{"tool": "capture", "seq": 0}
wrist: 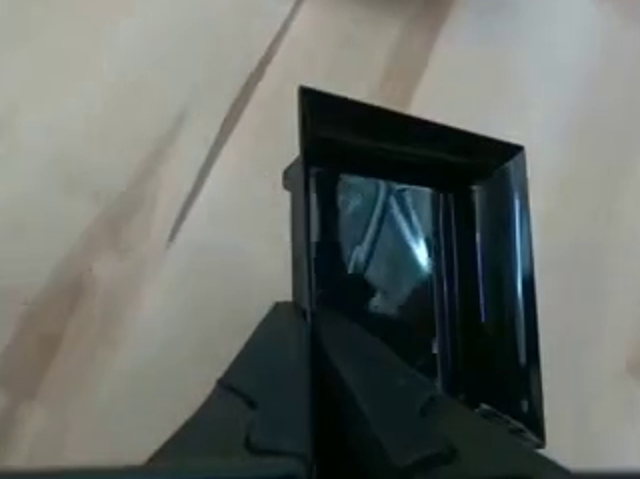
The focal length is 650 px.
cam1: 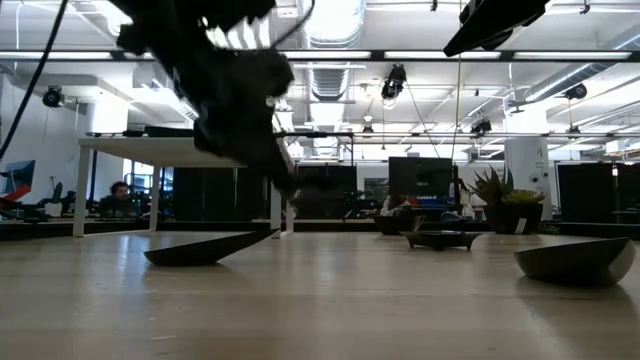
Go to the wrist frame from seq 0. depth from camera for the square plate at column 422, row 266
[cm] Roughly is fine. 13 cm
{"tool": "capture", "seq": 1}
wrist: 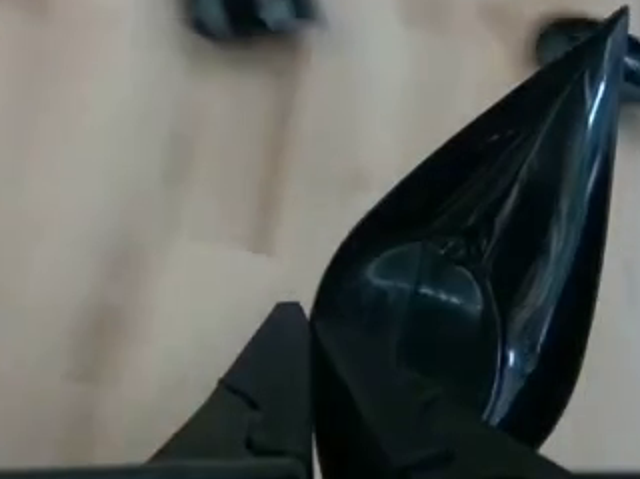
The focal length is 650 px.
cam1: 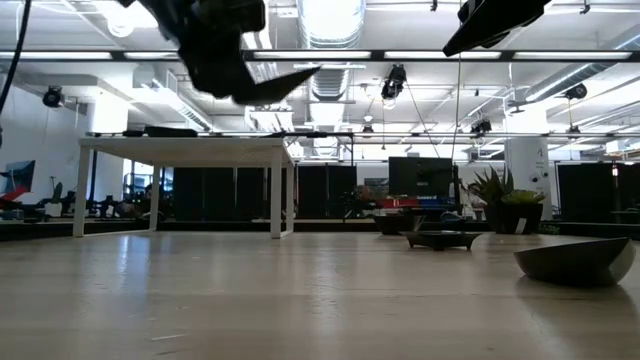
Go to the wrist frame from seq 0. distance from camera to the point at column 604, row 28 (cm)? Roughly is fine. 23 cm
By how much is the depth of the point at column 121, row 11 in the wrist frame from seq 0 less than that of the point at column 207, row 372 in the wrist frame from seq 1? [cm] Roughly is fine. 6 cm
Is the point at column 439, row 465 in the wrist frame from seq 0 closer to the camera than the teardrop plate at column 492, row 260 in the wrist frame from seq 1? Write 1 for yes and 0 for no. 1
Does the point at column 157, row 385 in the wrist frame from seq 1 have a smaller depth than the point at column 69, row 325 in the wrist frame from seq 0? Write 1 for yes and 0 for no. 0
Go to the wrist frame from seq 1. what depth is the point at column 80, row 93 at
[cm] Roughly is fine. 27 cm
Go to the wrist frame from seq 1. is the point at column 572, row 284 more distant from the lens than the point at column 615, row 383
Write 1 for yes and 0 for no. 0
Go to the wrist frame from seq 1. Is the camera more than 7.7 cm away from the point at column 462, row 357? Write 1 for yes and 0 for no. 1
